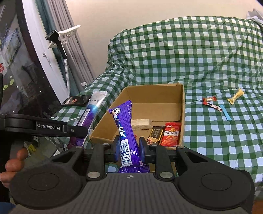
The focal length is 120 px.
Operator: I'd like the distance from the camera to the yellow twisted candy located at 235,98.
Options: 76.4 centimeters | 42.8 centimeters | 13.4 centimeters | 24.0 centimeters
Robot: 42.8 centimeters
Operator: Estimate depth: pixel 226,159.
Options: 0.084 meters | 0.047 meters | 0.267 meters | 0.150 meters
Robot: 0.267 meters
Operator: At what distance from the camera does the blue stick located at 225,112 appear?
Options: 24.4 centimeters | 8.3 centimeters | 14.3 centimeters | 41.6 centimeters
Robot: 41.6 centimeters
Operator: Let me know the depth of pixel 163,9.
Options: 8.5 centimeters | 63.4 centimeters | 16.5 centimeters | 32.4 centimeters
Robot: 63.4 centimeters
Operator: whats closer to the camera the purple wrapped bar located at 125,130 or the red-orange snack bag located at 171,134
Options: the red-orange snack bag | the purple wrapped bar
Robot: the purple wrapped bar
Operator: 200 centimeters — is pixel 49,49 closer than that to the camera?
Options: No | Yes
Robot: Yes
